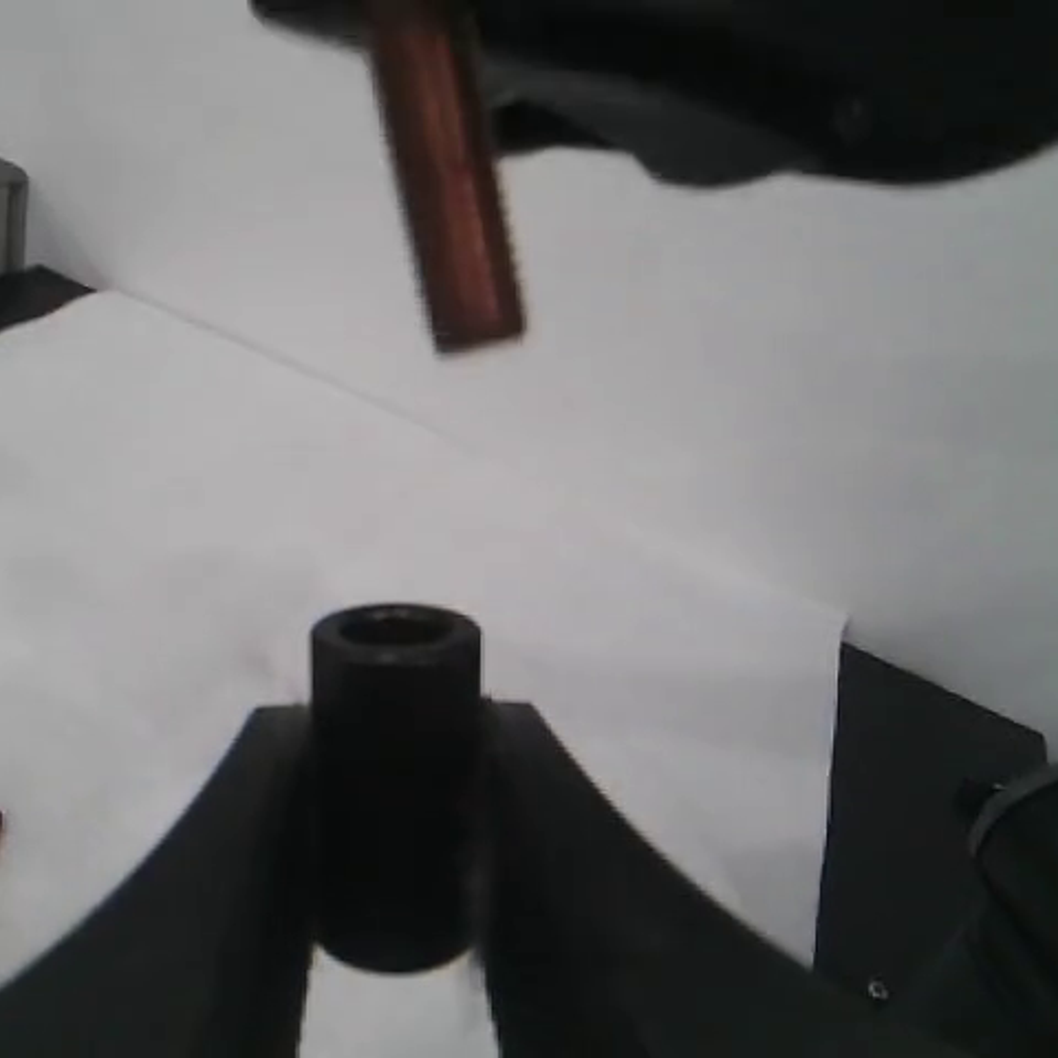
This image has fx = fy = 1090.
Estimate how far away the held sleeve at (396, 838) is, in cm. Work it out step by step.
Actual size ≈ 3.6 cm
Edge pixels: (396, 605), (396, 973)
Apparent size = 973 - 605 = 368 px
Depth = focal length · actual size / apparent size = 1090 · 3.6 / 368 = 10.7 cm
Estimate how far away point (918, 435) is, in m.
0.62
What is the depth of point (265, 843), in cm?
8.8
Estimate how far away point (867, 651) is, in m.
0.69
